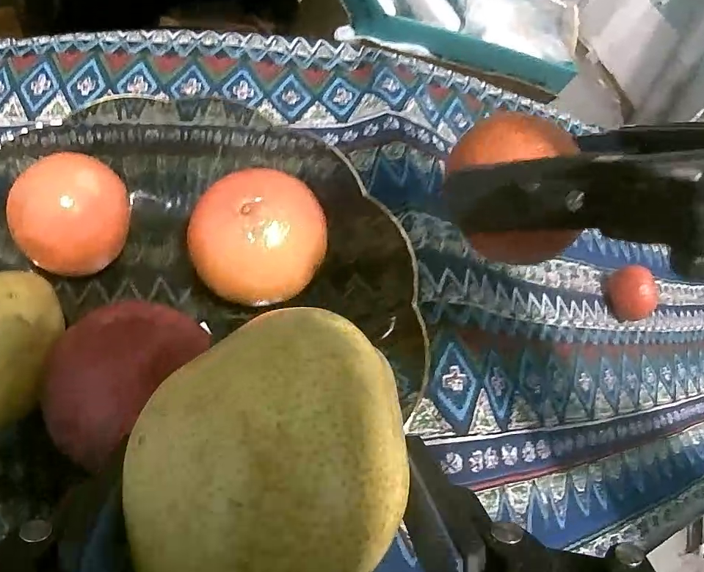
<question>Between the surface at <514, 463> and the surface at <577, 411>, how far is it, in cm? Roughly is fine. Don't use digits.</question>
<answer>nine centimetres</answer>
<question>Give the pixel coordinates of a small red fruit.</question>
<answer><630, 292></answer>
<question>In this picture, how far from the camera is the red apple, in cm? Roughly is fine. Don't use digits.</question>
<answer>thirteen centimetres</answer>
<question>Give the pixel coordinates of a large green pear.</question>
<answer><271, 483></answer>
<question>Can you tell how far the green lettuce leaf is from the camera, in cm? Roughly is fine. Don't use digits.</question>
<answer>no green lettuce leaf in view</answer>
